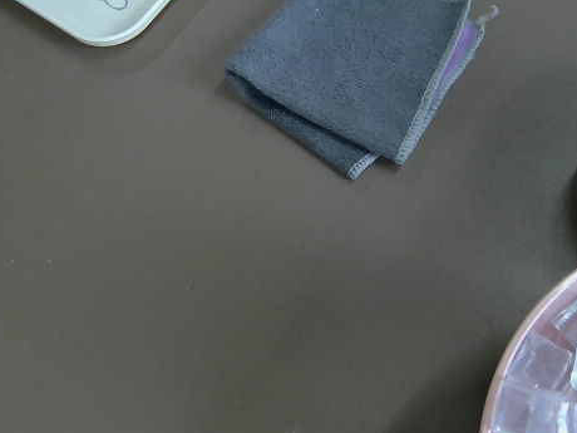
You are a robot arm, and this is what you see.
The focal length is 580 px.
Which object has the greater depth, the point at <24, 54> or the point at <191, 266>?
Looks like the point at <24, 54>.
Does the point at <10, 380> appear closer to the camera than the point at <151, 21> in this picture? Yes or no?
yes
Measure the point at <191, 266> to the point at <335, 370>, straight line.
About 10.5 centimetres.
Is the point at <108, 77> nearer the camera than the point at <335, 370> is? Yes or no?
no
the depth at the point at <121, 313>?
Estimated at 34.0 centimetres.
